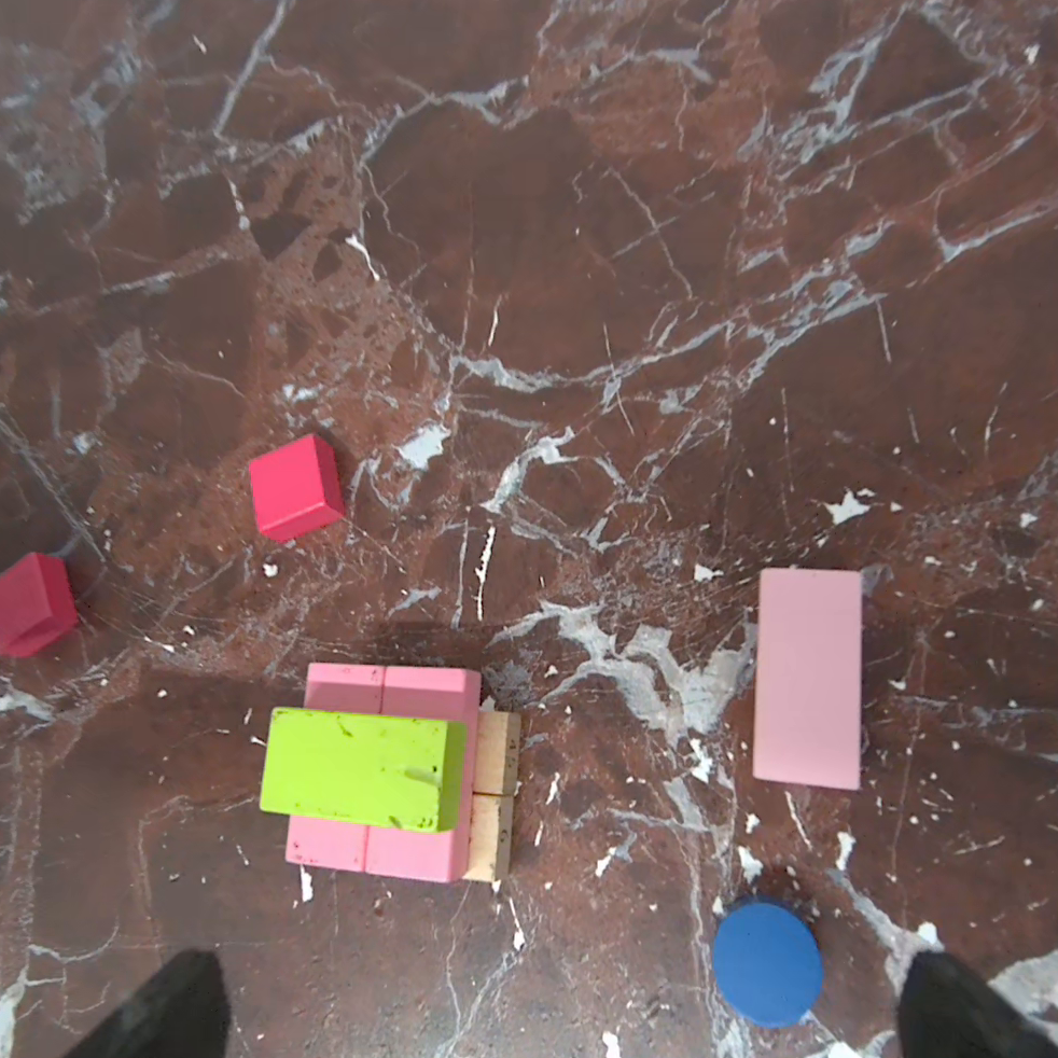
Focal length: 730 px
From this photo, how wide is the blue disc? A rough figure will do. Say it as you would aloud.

twenty-nine millimetres

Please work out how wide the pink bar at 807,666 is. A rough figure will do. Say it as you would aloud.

thirty millimetres

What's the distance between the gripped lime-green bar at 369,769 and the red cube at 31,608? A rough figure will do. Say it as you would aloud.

one hundred eighty-nine millimetres

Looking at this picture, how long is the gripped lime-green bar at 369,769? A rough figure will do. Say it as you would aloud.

sixty-three millimetres

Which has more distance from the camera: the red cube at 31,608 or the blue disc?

the red cube

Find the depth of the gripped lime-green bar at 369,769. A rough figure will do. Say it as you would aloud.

two hundred nineteen millimetres

